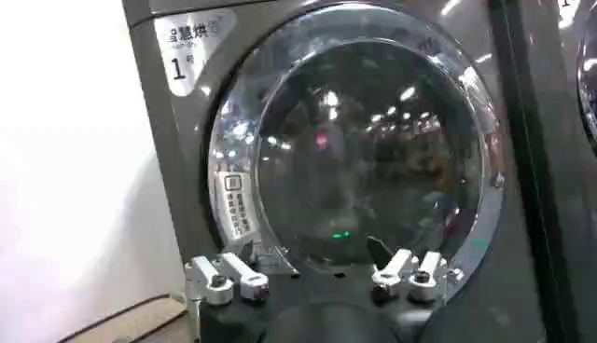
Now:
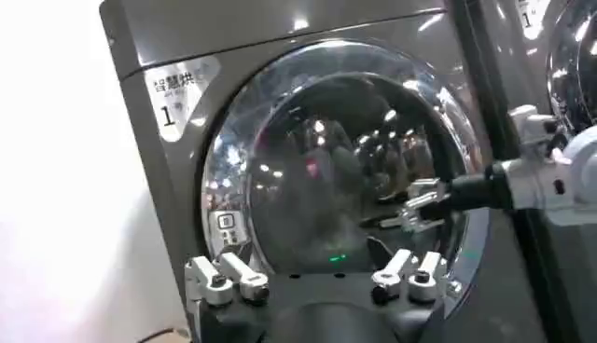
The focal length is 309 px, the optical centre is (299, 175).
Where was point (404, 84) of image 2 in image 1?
[428, 57]
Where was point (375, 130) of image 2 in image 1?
[390, 109]
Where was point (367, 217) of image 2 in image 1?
[374, 196]
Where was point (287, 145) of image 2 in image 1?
[298, 115]
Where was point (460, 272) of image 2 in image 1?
[464, 260]
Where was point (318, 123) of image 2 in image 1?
[331, 94]
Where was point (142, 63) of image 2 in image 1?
[153, 11]
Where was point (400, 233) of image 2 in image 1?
[407, 216]
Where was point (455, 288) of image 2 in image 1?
[457, 275]
